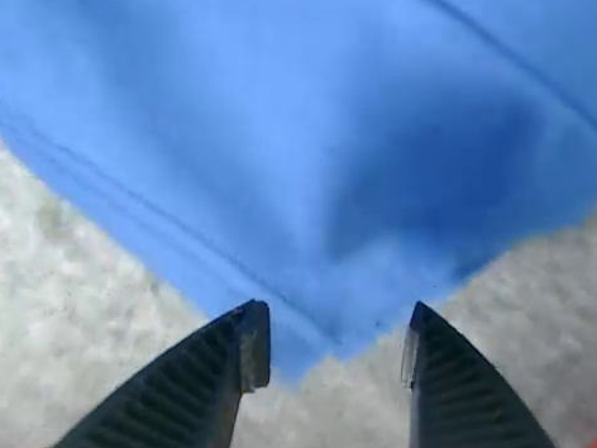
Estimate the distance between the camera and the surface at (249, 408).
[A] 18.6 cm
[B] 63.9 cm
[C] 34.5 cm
A
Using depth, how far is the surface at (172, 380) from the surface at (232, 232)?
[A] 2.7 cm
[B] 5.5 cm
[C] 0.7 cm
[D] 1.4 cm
B
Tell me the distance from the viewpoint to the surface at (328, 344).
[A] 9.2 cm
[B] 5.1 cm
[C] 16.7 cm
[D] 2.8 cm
C
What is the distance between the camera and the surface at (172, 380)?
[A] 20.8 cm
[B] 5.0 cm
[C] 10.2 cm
C
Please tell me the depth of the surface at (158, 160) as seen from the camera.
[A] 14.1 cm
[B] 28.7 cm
A
